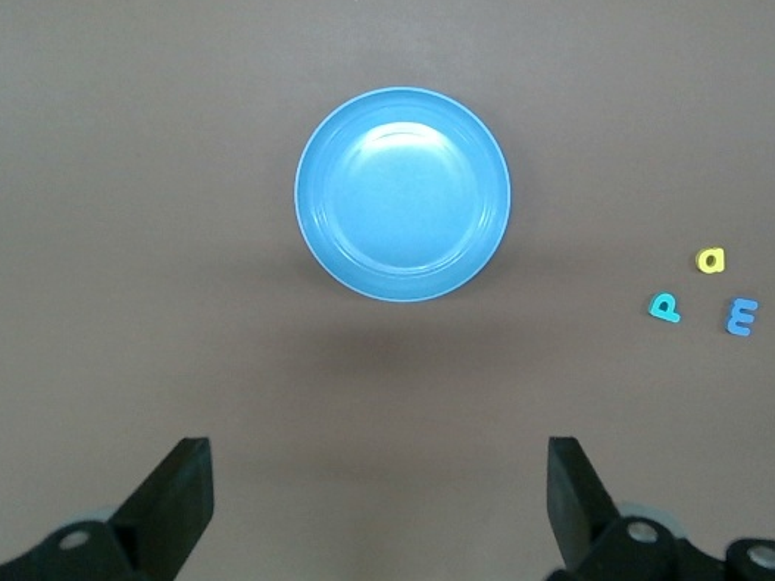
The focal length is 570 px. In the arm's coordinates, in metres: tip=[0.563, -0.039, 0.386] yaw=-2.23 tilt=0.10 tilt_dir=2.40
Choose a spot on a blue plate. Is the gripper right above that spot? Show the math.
Blue plate: pixel (402, 196)
Going straight down, the gripper lands at: (410, 223)
Offset right in the image ≈ -0.008 m
Offset up in the image ≈ 0.027 m
Image right, in the arm's axes = (cos(yaw), sin(yaw)) = (cos(-2.23), sin(-2.23)) = (-0.612, -0.790)
Image up, in the arm's axes = (-sin(yaw), cos(yaw)) = (0.790, -0.612)
Move = offset right · image right + offset up · image up = -0.008 · (-0.612, -0.790) + 0.027 · (0.790, -0.612) = (0.026, -0.010) m
Target = tip + move = (0.563, -0.039) + (0.026, -0.010) = (0.589, -0.049) m
Length of the move = √(0.026² + (-0.010)²) = 0.028 m
Lined up (within 0.02 m)? 0.028 ≥ 0.02, so no
